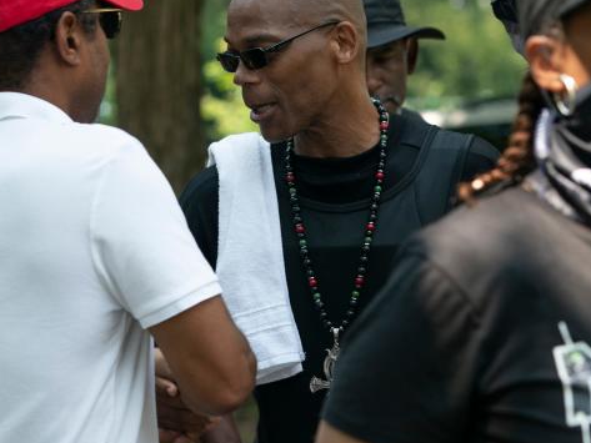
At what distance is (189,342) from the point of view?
2870 millimetres

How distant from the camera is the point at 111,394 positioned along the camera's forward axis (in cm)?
292

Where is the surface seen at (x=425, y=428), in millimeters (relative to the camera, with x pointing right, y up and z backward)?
(176, -280, -2220)

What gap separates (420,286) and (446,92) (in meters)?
40.8

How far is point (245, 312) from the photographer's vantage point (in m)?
3.59

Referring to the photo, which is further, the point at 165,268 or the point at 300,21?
the point at 300,21

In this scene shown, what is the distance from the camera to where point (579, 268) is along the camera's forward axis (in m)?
2.24

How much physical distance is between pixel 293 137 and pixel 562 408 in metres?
1.67

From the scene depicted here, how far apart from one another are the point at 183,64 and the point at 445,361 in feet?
29.3

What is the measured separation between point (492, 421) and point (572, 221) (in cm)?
30

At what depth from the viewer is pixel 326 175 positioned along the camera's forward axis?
370 cm

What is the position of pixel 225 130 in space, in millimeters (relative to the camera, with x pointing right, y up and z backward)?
(-1063, 1389, -25127)

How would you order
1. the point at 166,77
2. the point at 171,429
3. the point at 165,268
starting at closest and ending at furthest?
the point at 165,268, the point at 171,429, the point at 166,77

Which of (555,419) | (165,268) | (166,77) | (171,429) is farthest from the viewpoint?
(166,77)

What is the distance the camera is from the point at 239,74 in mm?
3715

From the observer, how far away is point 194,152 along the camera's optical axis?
36.7ft

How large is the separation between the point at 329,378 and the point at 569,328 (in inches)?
54.4

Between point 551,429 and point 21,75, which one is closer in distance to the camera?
point 551,429

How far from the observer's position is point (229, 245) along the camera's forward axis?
365 cm

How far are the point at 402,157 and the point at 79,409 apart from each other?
3.76ft

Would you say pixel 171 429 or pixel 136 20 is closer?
pixel 171 429

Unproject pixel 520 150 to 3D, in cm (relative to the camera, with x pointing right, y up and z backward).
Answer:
(33, 10, -240)

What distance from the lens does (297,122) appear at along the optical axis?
3679 mm
